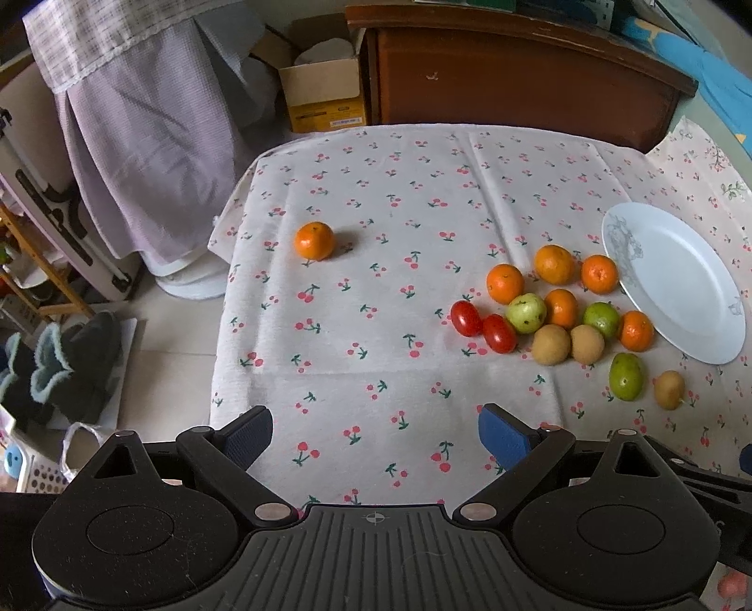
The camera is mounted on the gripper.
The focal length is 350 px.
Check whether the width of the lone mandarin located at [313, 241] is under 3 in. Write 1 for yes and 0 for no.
1
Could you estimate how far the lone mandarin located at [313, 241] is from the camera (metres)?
approx. 0.271 m
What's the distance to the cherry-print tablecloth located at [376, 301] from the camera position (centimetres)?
approx. 26.4 cm
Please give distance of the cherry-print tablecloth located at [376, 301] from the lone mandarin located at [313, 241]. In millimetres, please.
approx. 70 mm
